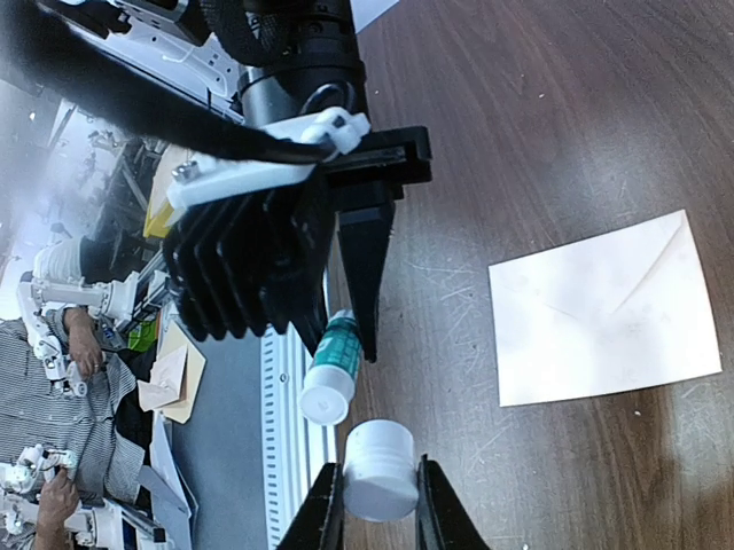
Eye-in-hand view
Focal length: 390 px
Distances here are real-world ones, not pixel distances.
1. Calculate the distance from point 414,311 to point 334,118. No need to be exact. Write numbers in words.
Eleven inches
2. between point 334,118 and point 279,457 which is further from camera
Point 279,457
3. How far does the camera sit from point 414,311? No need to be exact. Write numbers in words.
Fourteen inches
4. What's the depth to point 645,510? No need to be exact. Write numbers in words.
Seven inches
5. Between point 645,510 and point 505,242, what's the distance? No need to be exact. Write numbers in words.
Nine inches
